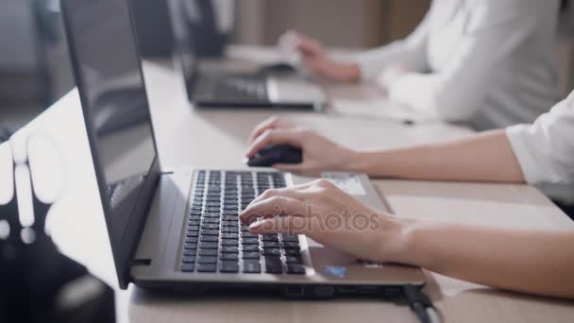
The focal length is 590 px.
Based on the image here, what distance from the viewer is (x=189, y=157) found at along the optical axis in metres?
1.00

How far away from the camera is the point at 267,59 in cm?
197

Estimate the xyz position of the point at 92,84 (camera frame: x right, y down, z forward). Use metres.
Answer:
(-0.19, -0.07, 0.57)

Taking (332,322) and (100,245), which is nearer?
(332,322)

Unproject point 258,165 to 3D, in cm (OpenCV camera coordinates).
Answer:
(-5, 1, 96)

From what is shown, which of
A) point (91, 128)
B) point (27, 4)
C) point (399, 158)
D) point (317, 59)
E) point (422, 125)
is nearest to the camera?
point (91, 128)

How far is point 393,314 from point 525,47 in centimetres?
90

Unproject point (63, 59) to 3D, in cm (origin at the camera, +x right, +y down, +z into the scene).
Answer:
(-67, -31, 177)

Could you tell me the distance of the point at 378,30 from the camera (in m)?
3.23

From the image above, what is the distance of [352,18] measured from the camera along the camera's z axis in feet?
10.7

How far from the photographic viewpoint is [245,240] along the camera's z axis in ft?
2.16

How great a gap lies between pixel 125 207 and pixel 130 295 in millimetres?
93

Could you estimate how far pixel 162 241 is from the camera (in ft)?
2.14

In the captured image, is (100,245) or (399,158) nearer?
(100,245)

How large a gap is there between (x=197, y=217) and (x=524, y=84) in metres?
0.92

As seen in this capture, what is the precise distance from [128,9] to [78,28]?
0.32 meters

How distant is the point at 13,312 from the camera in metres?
0.60

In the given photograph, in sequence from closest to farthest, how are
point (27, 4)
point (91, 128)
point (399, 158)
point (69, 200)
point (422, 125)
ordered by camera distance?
point (91, 128)
point (69, 200)
point (399, 158)
point (422, 125)
point (27, 4)

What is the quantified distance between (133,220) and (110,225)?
94mm

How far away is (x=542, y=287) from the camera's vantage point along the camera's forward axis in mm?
623

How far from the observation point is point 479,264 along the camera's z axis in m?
0.64

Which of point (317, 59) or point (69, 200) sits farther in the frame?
point (317, 59)

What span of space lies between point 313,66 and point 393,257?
116cm
